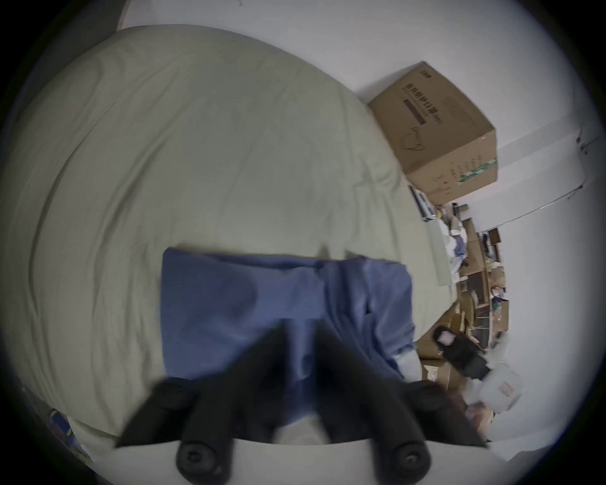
Operator: How far does the spot at <390, 170> lie from the point of view of this shot? No need to be exact.
Robot: 56 centimetres.
Operator: What's the camera's distance to the spot at <344, 197>? No need to be exact.
Robot: 33 centimetres.
Operator: Is the spot at <344, 192> at a shallower depth than the spot at <248, 316>? True or false?
Robot: False.
